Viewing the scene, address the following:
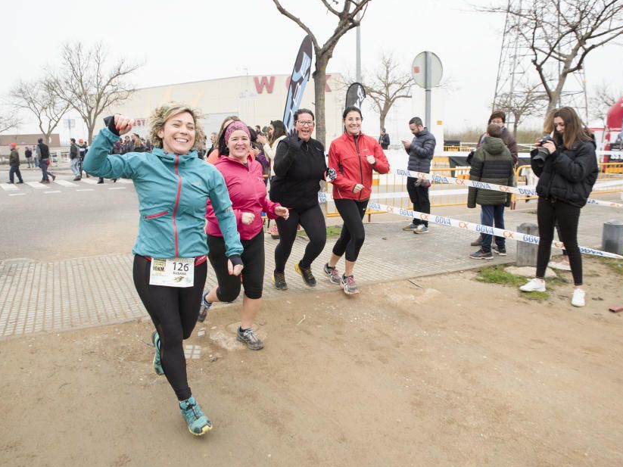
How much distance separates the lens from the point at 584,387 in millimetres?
3412

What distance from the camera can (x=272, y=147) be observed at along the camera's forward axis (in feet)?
29.8

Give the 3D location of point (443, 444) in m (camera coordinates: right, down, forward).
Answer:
(0.77, 1.24, 2.77)

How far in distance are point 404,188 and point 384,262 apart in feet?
29.8

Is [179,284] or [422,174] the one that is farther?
[422,174]

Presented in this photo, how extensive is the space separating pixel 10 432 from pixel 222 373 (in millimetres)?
1372

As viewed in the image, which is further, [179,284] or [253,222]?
[253,222]

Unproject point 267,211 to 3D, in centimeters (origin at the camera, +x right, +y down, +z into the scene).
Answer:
(-39, -19, 413)

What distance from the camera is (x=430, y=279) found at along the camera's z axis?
232 inches

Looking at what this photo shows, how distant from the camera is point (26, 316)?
4535 millimetres

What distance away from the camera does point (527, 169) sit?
15.5 m

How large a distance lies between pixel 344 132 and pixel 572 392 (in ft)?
10.8

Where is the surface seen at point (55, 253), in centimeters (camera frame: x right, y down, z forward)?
(-387, 31, 707)

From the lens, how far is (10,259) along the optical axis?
263 inches

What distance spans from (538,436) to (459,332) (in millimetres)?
1520

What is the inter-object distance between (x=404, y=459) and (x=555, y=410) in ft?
3.93

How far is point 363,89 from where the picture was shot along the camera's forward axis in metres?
8.96

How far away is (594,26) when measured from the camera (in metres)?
10.9

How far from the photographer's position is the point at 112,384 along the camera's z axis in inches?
133

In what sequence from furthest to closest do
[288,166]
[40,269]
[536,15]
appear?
[536,15], [40,269], [288,166]

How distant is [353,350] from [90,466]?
6.97 feet

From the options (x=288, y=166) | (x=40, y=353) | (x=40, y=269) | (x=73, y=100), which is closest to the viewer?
(x=40, y=353)
